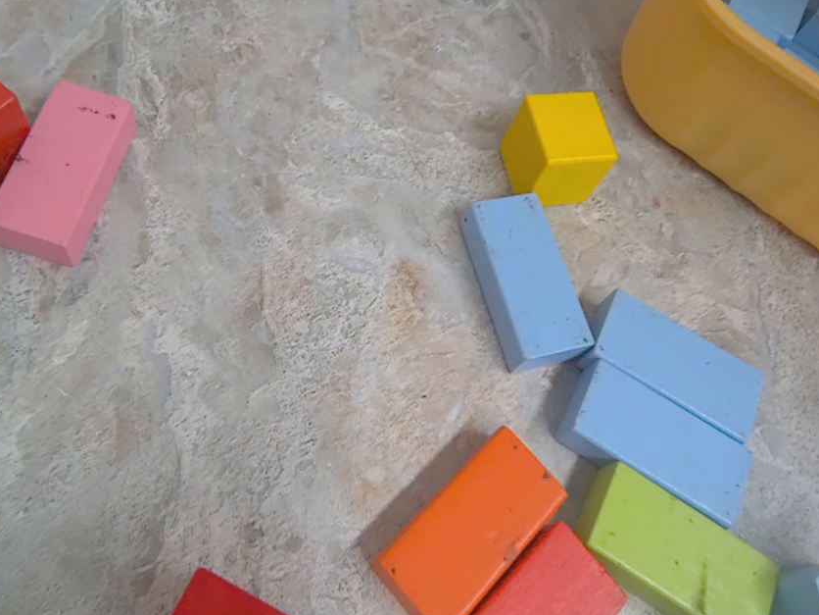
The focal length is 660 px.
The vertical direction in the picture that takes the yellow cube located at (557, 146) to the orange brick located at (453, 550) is down.
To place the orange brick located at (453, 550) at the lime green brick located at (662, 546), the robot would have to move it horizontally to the right in the image.
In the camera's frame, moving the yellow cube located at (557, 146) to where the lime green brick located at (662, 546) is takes 2.2 cm to the right, 12.2 cm down and 3.4 cm back.
